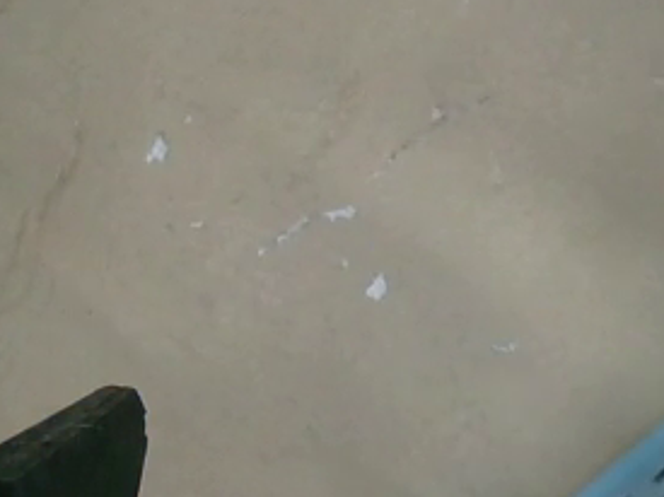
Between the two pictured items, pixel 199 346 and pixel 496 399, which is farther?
pixel 199 346

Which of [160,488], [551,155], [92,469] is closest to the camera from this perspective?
[92,469]

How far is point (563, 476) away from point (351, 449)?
0.193ft

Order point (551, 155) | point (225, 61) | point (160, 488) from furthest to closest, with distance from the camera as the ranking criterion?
1. point (160, 488)
2. point (225, 61)
3. point (551, 155)

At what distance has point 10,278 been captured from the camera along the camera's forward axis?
0.950 ft

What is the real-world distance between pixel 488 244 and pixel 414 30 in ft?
0.186

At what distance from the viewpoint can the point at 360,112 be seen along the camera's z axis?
0.246 m

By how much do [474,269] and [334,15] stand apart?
2.89 inches

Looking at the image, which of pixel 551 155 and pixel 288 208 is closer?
pixel 551 155

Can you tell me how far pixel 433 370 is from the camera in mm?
250

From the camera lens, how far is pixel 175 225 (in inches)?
10.58

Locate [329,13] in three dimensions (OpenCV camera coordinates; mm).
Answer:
(0, -59, 244)

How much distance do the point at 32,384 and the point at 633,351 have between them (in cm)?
17.7

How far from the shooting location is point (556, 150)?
0.757ft

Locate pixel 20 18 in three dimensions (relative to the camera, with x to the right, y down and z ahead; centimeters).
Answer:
(-8.5, -6.3, 27.4)

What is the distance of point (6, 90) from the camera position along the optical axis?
0.279 metres

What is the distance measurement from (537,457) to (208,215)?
4.33 inches

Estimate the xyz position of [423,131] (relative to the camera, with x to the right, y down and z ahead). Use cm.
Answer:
(2.4, -2.9, 24.1)

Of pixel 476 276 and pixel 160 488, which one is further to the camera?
pixel 160 488

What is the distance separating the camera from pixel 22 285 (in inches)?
11.36

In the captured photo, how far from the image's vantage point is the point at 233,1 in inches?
9.94

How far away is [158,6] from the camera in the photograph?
0.852 ft

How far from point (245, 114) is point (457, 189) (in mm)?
60
